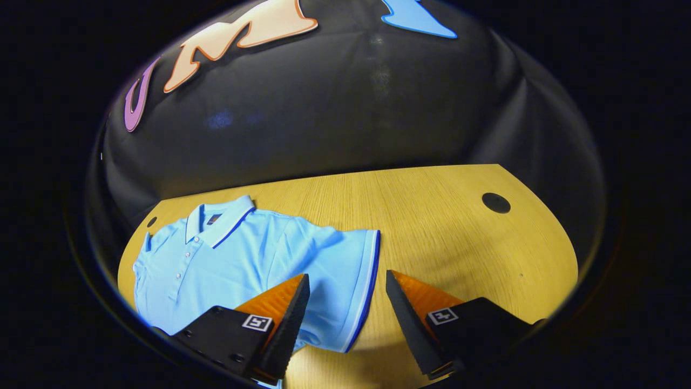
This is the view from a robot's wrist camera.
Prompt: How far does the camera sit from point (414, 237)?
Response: 190 mm.

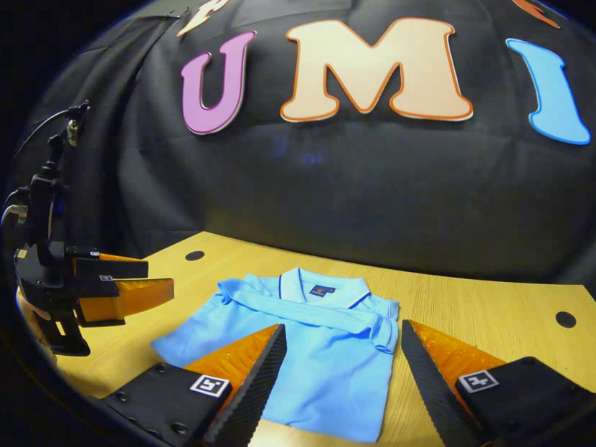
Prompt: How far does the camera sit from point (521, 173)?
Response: 253 mm.

